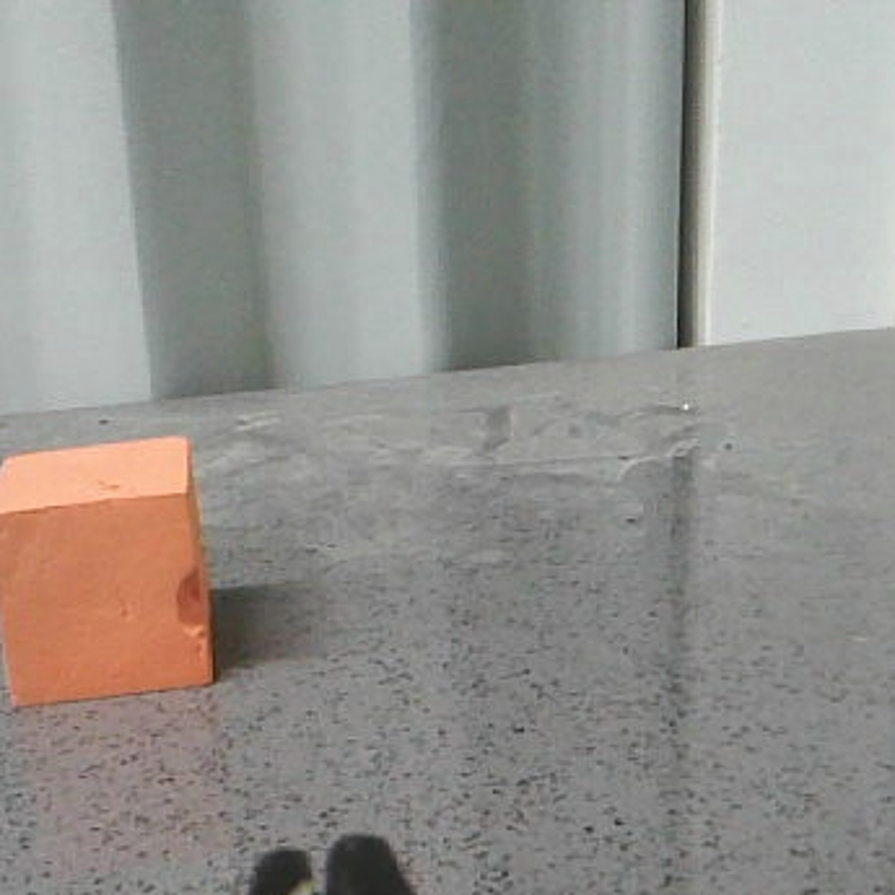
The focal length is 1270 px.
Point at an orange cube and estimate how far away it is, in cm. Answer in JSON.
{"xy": [94, 530], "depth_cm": 36.3}
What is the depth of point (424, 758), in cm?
33.1
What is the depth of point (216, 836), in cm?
30.6
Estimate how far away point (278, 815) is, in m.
0.312
